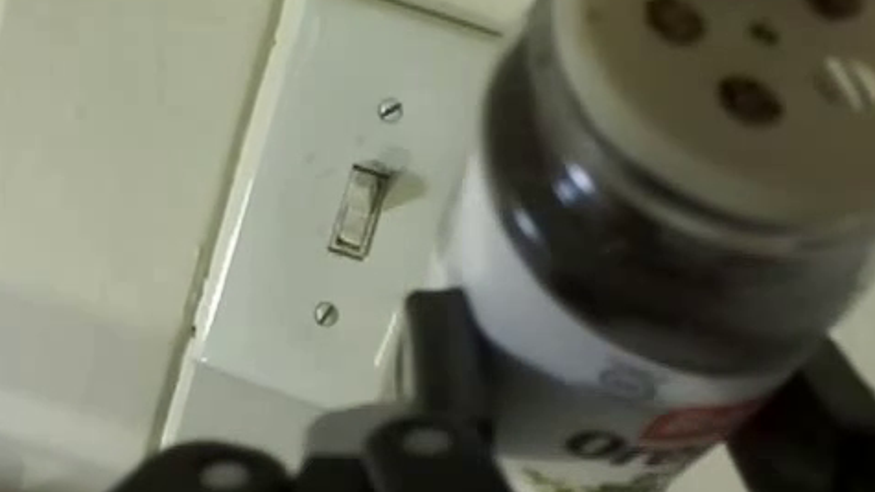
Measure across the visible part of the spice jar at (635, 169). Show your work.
Actual size ≈ 4.1 cm
Opposite edges: (496, 67), (838, 318)
Size in pixels = √((838 - 496)² + (318 - 67)²) = 424 px
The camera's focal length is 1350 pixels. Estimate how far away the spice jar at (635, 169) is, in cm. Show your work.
Depth = focal length · actual size / size in pixels = 1350 · 4.1 / 424 = 13.1 cm
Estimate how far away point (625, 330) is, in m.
0.132
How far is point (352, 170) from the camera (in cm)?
35.5
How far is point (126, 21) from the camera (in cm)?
36.1
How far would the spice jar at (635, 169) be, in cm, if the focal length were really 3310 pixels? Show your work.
Depth = focal length · actual size / size in pixels = 3310 · 4.1 / 424 = 32.0 cm
